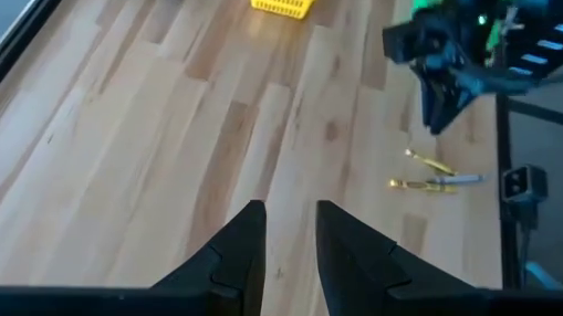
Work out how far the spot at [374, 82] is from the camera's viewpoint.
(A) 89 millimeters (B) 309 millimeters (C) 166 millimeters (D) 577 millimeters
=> D
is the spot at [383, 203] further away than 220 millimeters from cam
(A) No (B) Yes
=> B
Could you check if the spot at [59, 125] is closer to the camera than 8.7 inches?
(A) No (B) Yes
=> A
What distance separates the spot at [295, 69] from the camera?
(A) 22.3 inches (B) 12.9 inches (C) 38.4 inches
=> A
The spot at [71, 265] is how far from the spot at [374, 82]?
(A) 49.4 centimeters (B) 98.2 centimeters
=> A
